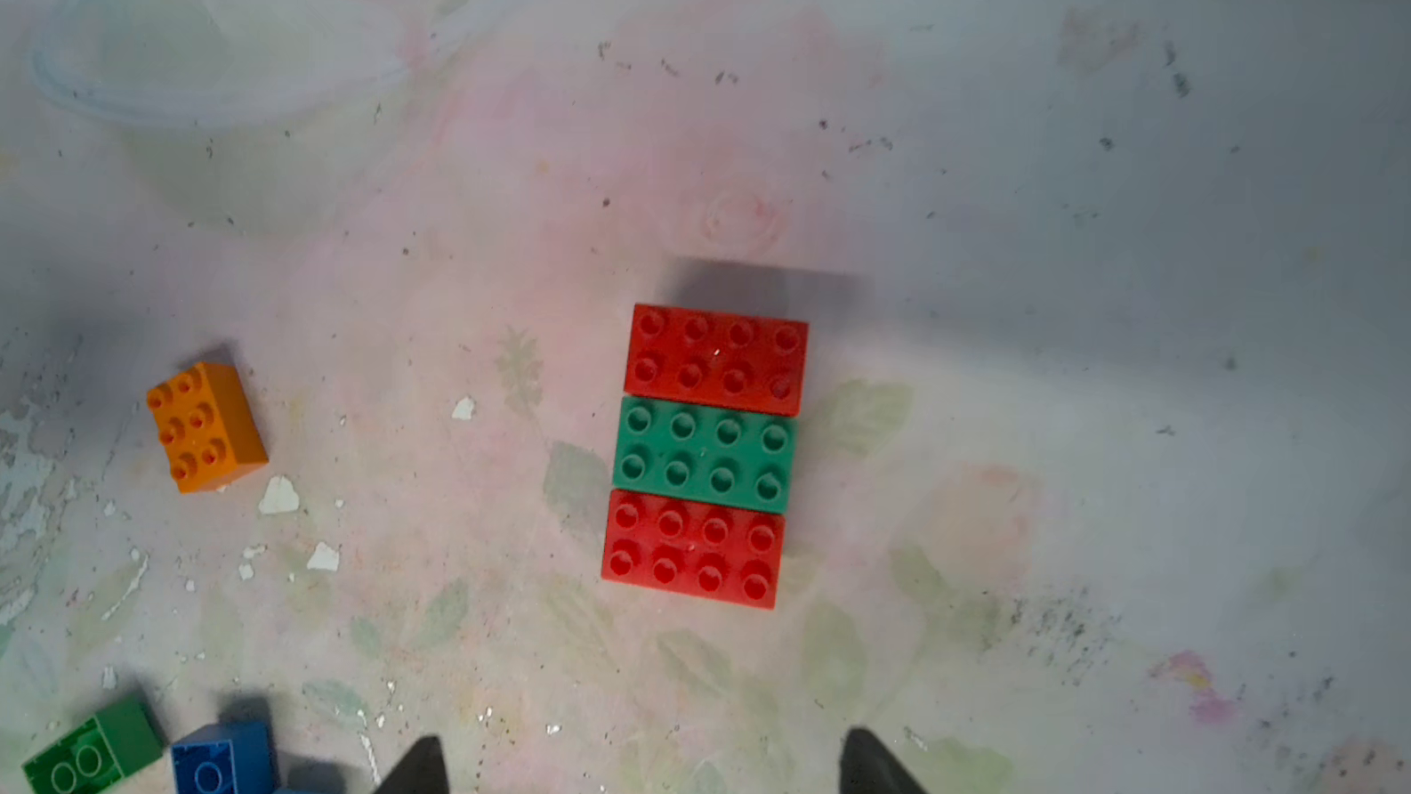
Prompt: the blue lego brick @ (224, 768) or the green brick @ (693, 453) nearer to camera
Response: The green brick

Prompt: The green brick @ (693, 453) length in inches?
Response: Approx. 2.5 inches

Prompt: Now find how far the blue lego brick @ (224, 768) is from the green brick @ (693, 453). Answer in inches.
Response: Approx. 9.8 inches

